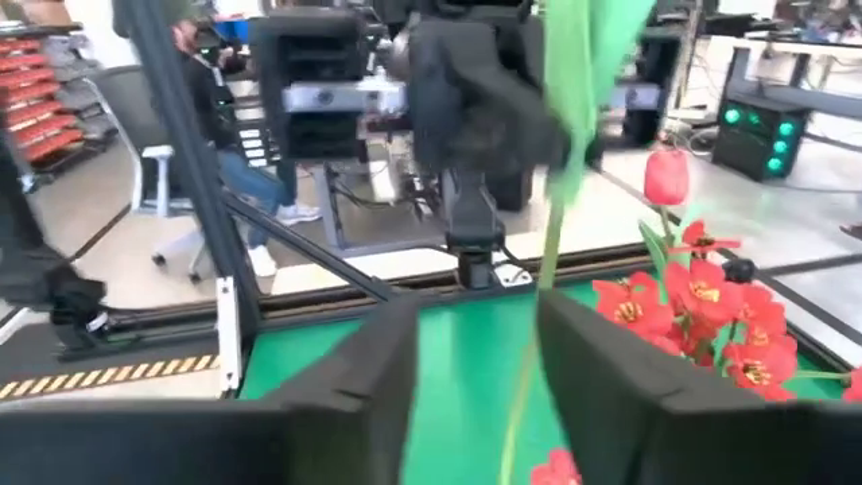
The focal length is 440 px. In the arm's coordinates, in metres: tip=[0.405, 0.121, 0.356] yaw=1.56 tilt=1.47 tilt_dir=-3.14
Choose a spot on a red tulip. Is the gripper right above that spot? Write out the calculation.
Red tulip: at (666, 181)
Spot straight below the gripper: below the image
Offset right in the image: about 0.109 m
Offset up in the image: about 0.124 m
Image right, in the arm's axes = (cos(yaw), sin(yaw)) = (cos(1.56), sin(1.56)) = (0.011, 1.000)
Image up, in the arm's axes = (-sin(yaw), cos(yaw)) = (-1.000, 0.011)
Move = offset right * image right + offset up * image up = 0.109 * (0.011, 1.000) + 0.124 * (-1.000, 0.011) = (-0.123, 0.110) m
New position = tip + move = (0.405, 0.121) + (-0.123, 0.110) = (0.282, 0.231) m
Distance to move = sqrt((-0.123)^2 + 0.110^2) = 0.165 m
Lined up (within 0.02 m)? 0.165 >= 0.02, so no
